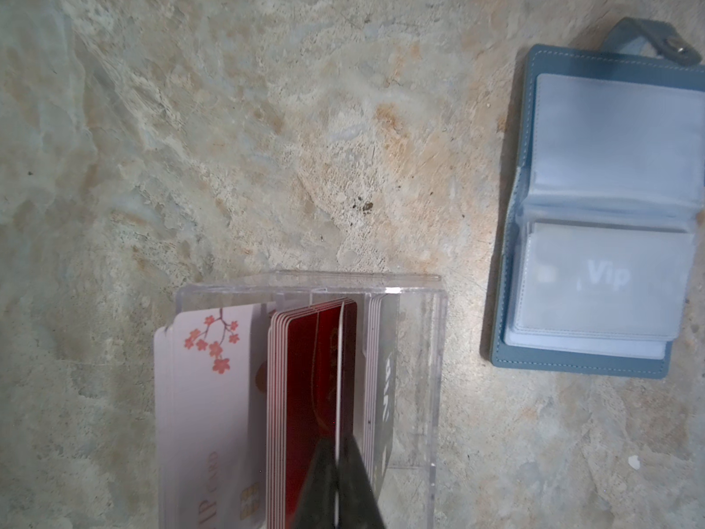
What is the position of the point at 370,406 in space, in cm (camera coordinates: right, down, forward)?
(0.7, 5.0, 11.0)

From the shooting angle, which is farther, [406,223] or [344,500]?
[406,223]

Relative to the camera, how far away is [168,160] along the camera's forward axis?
0.503 feet

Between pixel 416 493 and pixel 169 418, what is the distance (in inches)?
5.97

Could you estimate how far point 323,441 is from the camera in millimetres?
87

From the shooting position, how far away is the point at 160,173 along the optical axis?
153 mm

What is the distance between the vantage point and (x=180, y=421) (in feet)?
0.30

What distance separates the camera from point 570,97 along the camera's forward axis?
163 mm

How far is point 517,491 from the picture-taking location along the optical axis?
178 mm

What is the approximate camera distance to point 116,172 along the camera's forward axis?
0.495ft

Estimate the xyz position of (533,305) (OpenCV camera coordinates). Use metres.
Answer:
(0.096, 0.021, 0.162)

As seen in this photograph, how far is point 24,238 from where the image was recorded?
5.81 inches

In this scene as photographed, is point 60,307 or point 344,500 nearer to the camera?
point 344,500

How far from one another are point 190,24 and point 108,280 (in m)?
0.13

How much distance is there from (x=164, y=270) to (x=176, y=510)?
0.351ft

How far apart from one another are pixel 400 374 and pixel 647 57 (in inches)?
7.89

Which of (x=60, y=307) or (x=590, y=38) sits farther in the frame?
(x=590, y=38)

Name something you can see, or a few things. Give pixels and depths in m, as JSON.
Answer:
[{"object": "pale blossom card", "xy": [211, 389], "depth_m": 0.097}]
